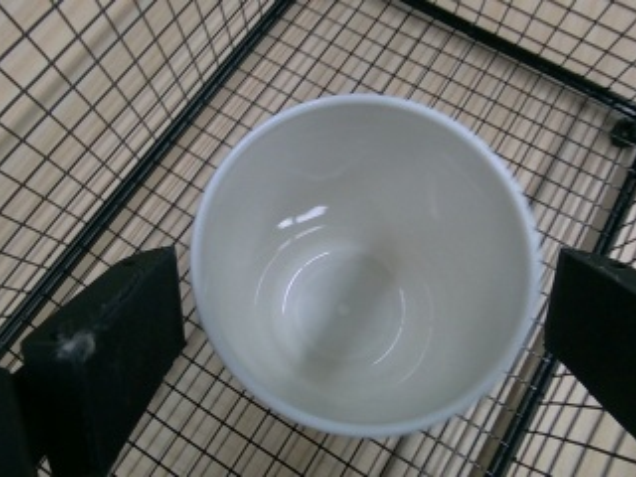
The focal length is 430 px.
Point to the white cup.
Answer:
(366, 263)

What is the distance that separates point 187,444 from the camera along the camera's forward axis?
17.6cm

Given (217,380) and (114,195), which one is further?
(114,195)

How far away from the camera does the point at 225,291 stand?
0.105 metres

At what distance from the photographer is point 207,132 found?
0.715ft

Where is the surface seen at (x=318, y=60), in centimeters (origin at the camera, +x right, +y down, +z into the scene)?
(0.1, -9.6, 23.2)

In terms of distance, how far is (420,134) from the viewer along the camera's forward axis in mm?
103

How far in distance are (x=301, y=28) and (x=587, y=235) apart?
0.183 meters

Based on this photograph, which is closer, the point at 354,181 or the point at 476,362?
the point at 476,362

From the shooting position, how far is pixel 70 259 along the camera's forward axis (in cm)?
19.6

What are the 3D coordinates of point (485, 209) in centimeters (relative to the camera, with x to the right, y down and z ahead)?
(4.0, -0.7, 10.2)

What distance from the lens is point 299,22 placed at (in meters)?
0.239

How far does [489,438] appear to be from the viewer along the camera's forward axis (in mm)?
176

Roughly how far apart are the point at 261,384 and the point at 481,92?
0.203 m

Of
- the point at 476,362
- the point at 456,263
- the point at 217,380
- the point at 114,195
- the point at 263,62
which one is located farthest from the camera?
the point at 263,62

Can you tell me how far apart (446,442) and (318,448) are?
53 mm

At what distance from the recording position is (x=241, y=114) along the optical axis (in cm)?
22.1

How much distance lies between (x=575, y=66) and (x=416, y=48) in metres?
0.088
